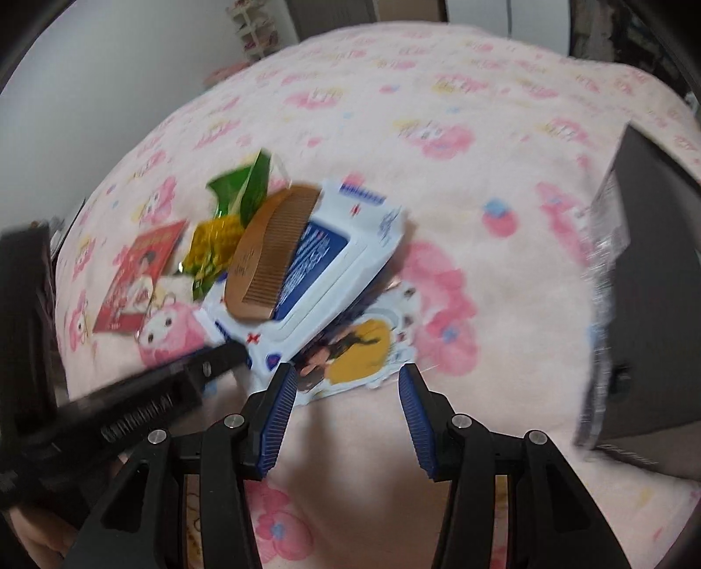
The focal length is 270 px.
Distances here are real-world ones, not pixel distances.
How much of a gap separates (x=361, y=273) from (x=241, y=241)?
0.316 feet

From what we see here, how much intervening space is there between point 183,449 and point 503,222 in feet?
0.734

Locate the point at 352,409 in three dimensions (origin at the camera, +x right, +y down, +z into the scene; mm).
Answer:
(3, 60, 138)

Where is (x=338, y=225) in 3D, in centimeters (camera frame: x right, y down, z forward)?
(-0.5, -5.2, 18.4)

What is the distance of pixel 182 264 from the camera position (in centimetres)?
21.5

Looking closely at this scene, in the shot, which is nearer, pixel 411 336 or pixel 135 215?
pixel 411 336

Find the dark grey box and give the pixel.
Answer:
(649, 298)

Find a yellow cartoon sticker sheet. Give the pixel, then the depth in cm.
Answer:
(355,346), 15.5 cm

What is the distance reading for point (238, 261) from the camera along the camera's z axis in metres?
0.183

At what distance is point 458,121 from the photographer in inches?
9.61

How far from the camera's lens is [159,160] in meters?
0.351

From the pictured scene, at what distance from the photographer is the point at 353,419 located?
0.445 feet

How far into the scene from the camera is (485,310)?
0.484ft

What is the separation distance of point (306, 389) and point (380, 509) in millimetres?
81

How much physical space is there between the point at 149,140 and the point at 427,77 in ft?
2.138

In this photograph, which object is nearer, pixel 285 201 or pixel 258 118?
pixel 285 201

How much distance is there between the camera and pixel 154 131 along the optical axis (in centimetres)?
52.5

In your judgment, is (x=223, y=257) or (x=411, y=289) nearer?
(x=411, y=289)

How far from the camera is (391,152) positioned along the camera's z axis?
0.227 m
